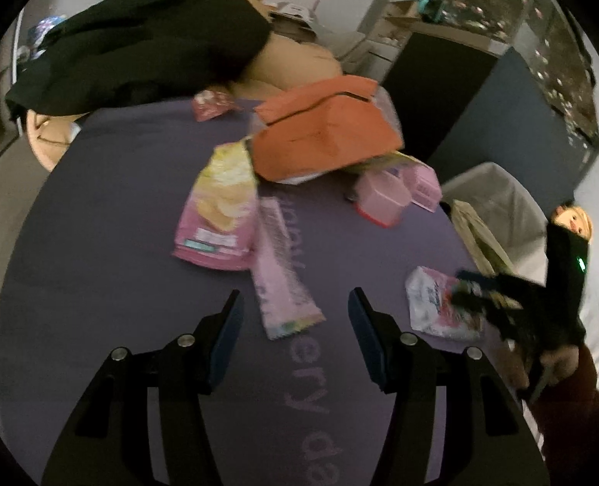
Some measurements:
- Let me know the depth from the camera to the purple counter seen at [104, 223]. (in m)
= 0.14
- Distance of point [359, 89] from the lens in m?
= 0.19
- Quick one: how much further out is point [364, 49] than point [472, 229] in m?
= 1.43
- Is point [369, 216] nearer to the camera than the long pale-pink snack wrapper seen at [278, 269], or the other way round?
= long pale-pink snack wrapper seen at [278, 269]
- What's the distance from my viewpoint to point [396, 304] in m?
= 0.19
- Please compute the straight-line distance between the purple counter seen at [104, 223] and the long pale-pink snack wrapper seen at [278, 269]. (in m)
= 0.14
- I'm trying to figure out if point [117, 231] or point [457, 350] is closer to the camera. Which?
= point [117, 231]
